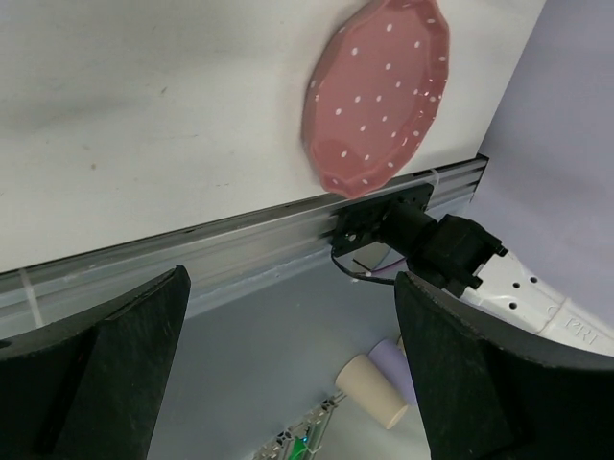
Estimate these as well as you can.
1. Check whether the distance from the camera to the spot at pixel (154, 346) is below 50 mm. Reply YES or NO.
NO
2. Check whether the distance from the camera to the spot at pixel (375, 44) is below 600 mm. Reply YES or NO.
YES
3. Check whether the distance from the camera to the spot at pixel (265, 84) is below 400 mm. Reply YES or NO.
YES
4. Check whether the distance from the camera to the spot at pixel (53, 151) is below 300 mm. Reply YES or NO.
YES
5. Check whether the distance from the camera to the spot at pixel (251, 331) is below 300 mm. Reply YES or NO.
NO
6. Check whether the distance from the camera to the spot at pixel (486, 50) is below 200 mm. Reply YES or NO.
NO
